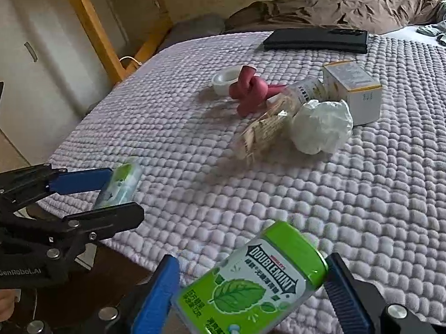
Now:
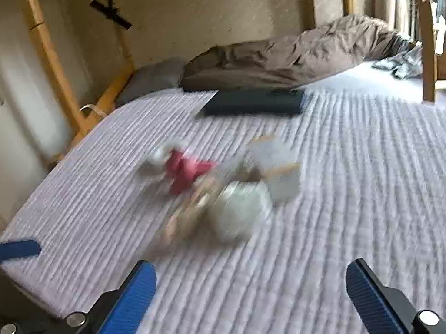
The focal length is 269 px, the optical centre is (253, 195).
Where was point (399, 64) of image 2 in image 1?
[444, 31]
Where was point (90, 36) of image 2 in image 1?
out of view
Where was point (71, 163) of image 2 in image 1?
[117, 97]
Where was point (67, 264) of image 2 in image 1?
hidden
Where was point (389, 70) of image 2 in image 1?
[434, 36]
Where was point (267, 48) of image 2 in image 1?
[310, 5]
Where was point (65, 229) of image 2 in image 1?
[114, 155]
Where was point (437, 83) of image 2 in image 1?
out of view
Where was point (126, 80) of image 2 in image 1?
[164, 34]
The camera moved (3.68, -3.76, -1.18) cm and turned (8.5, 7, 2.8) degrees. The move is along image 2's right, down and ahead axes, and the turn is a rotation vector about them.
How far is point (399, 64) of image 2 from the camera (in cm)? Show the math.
Same point in image 1: (444, 31)
Lens distortion: too large to triangulate
Depth ≈ 134.9 cm
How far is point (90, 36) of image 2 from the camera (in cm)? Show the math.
Same point in image 1: out of view, so can't triangulate
Depth ≈ 163.4 cm
